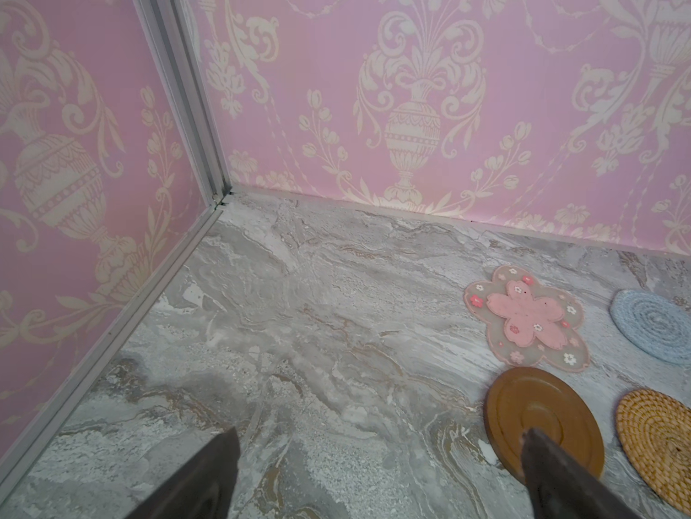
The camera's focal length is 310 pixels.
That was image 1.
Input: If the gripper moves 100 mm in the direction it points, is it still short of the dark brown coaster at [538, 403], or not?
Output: Yep
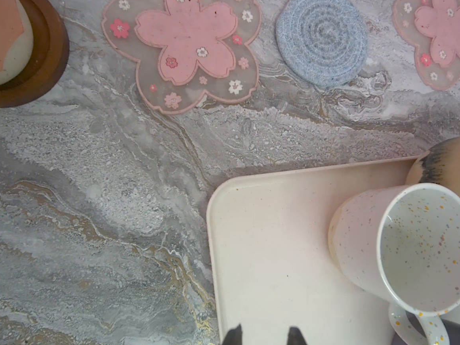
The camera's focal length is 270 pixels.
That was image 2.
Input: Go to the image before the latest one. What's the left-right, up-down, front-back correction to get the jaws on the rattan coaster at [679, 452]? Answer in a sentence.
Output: My fingers reach the rattan coaster at [679, 452] once I move 292 mm right, 192 mm down and 126 mm forward.
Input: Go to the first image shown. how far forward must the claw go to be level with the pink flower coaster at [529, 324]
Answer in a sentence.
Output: The gripper's remaining advance to be level with the pink flower coaster at [529, 324] is 251 mm.
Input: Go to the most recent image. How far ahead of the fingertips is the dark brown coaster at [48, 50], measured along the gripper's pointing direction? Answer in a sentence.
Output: The dark brown coaster at [48, 50] lies ahead of the gripper tips, along the gripper axis, by 199 mm.
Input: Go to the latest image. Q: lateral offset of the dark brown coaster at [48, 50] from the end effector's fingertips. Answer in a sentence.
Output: The lateral offset of the dark brown coaster at [48, 50] from the gripper fingertips is 186 mm left.
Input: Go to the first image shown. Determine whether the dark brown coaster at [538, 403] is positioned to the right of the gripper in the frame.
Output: Yep
